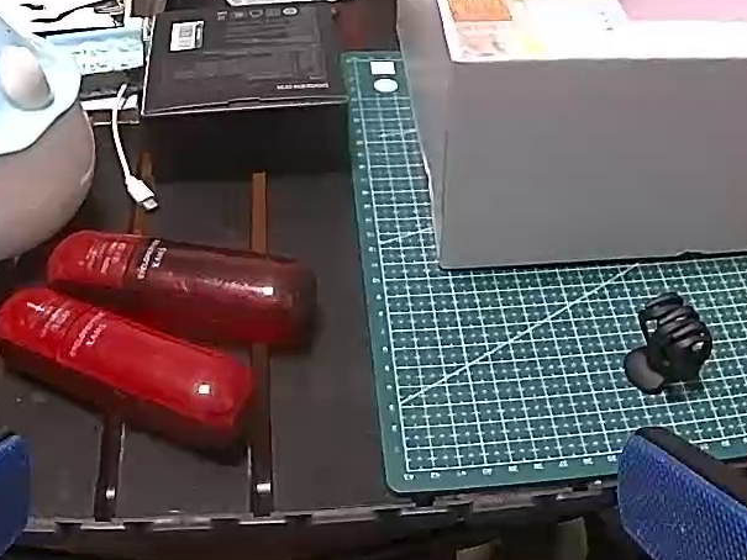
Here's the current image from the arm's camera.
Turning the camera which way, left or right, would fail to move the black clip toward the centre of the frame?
left
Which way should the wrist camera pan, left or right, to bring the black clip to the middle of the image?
right
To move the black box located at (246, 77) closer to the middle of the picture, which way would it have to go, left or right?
right
